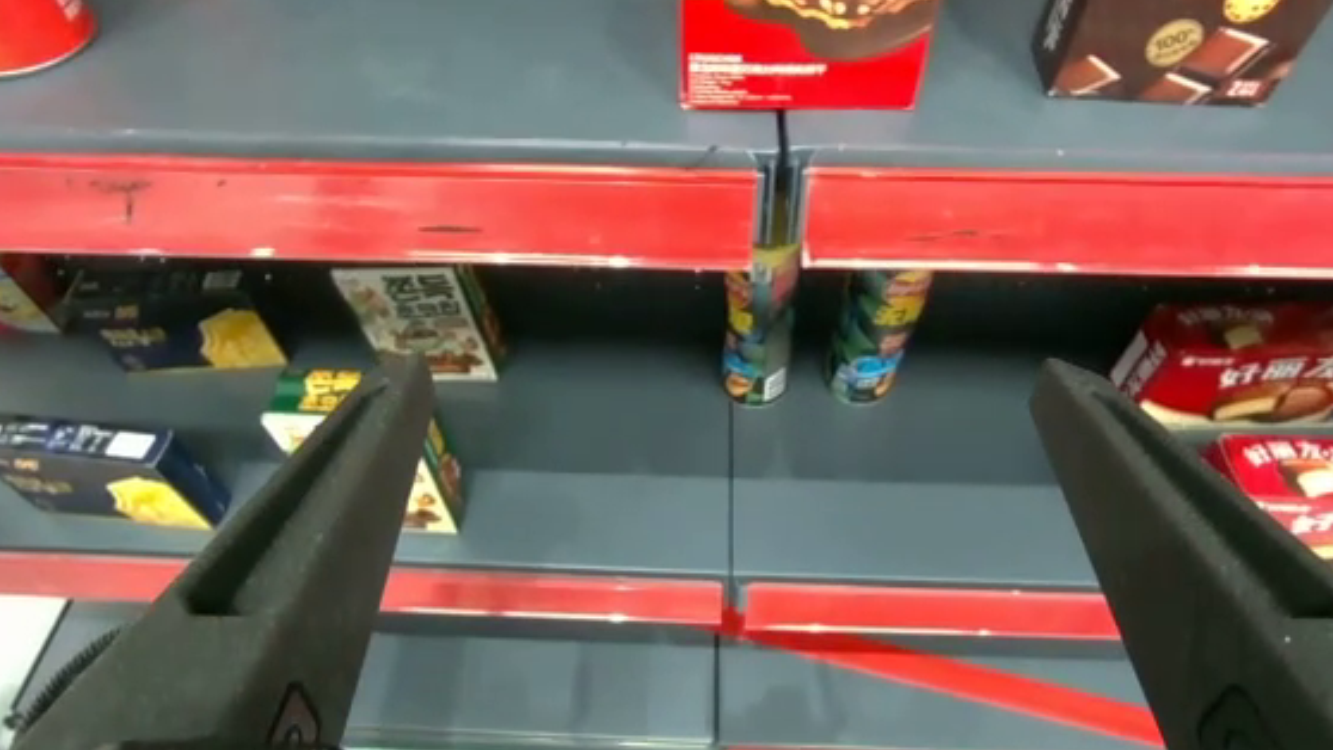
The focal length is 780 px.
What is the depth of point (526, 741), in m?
1.01
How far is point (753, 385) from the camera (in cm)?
73.9
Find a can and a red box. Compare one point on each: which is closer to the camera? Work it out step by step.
Can: at (885, 297), depth ≈ 65.8 cm
Red box: at (794, 39), depth ≈ 32.1 cm
Compare the depths: 32.1 < 65.8
Closer to the camera: red box
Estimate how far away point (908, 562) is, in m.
0.67
